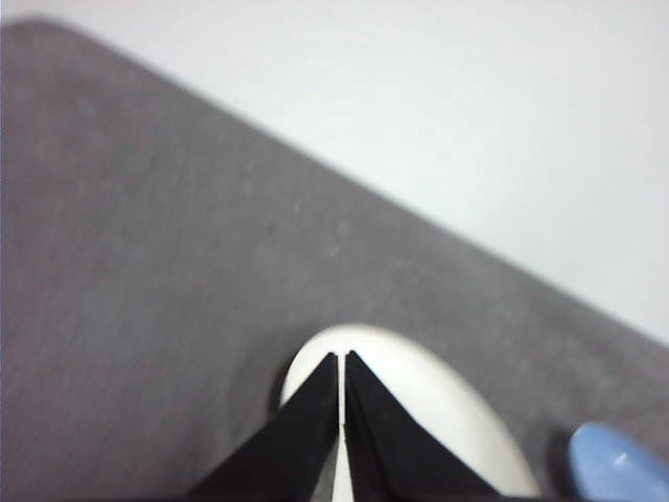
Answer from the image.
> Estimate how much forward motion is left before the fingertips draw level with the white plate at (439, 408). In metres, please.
About 0.212 metres along the axis.
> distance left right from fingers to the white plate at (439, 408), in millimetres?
Something like 78 millimetres to the right.
